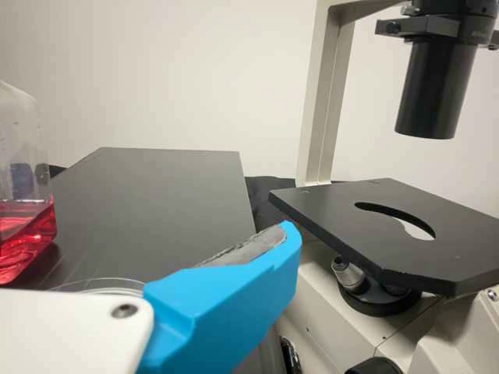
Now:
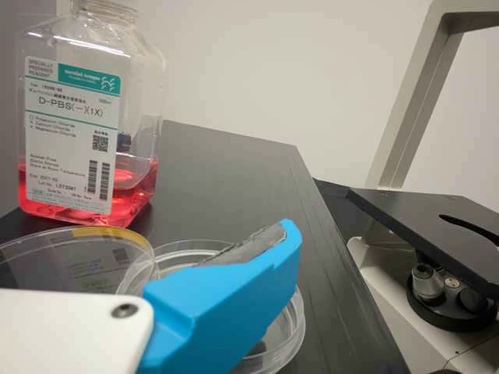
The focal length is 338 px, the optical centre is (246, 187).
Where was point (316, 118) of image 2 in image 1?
[267, 117]
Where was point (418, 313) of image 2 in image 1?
[348, 303]
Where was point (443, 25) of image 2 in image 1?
[332, 18]
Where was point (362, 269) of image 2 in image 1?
[299, 266]
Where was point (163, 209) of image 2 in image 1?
[67, 248]
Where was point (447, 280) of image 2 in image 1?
hidden
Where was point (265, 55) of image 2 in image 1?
[205, 63]
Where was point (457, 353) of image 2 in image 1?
[384, 338]
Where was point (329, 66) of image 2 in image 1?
[269, 65]
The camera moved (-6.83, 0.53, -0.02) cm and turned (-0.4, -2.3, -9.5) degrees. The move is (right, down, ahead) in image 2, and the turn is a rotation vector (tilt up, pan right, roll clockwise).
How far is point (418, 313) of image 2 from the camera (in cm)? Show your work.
In image 1: (348, 303)
Lens distortion: small
Corrected for the turn = (348, 303) rotated by (0.4, 2.3, 9.5) degrees = (342, 318)
Parallax in x = 342 - 418 = -76 px
Pixels from centre = 342 - 246 = 96 px
Depth = (focal length * move right - pixels from centre * move ahead) / parallax = (338 * (-6.83) - 96 * (-0.02)) / (-76) = (-2308.54 - (-1.92)) / (-76) = -2306.62 / (-76) = 30.4 cm
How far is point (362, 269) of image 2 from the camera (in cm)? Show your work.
In image 1: (299, 266)
Lens distortion: small
Corrected for the turn = (299, 266) rotated by (0.4, 2.3, 9.5) degrees = (299, 273)
Parallax in x = 299 - 362 = -63 px
Pixels from centre = 299 - 246 = 53 px
Depth = (focal length * move right - pixels from centre * move ahead) / parallax = (338 * (-6.83) - 53 * (-0.02)) / (-63) = (-2308.54 - (-1.06)) / (-63) = -2307.48 / (-63) = 36.6 cm
